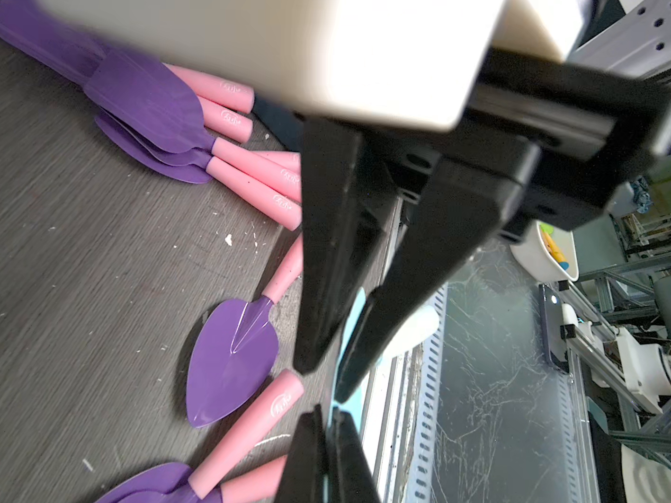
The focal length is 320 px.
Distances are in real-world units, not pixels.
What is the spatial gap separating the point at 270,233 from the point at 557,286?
71.5 cm

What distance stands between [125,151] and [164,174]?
0.116 feet

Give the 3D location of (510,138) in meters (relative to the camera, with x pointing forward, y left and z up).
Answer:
(0.071, -0.038, 0.023)

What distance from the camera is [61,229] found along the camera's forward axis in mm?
224

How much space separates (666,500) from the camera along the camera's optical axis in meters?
0.656

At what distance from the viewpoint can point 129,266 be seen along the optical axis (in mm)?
244

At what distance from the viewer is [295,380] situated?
265 mm

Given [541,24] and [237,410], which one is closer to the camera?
[541,24]

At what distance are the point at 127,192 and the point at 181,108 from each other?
0.088 meters

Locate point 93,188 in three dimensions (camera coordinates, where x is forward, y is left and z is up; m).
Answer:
(0.244, 0.194, 0.048)

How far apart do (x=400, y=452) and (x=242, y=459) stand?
0.182 m

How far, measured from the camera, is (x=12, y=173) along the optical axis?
0.215 meters

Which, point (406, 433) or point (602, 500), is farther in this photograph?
point (602, 500)

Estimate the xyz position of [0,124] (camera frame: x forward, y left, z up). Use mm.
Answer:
(219, 245, 87)

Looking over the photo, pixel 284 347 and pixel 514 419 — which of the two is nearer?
pixel 284 347

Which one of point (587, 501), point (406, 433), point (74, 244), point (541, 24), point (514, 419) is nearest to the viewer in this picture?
point (541, 24)

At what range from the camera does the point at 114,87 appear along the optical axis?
247mm

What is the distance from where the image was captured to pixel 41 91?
0.241 m

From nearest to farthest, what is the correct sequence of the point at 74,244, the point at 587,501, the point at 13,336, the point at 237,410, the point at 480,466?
the point at 13,336 → the point at 74,244 → the point at 237,410 → the point at 480,466 → the point at 587,501

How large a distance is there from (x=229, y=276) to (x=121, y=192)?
0.111m

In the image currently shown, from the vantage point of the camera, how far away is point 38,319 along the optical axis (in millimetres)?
202

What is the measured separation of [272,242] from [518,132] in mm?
279

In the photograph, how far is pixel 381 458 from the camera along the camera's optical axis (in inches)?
13.18
